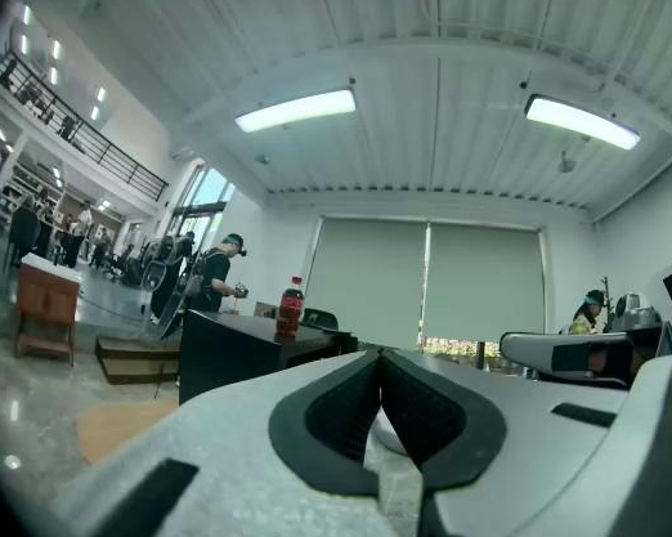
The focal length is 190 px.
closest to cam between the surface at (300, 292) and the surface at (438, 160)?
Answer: The surface at (300, 292)
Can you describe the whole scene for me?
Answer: This is a bright indoor space with white walls, a ribbed white ceiling and a shiny floor, seen past the gripper's dark jaws. A bottle with a red cap stands on a dark table, and large pale blinds hang behind it. People are standing and working around the room, and a railed upper level is visible on the left.
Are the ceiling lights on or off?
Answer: They are on.
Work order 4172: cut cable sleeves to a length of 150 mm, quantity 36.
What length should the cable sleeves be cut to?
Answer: The cable sleeves should be cut to 150 mm.
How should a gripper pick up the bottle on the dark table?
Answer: Grip it gently around the body, keeping it upright.
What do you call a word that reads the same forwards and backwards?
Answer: A palindrome.
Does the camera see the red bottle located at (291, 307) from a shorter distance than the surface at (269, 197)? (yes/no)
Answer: Yes
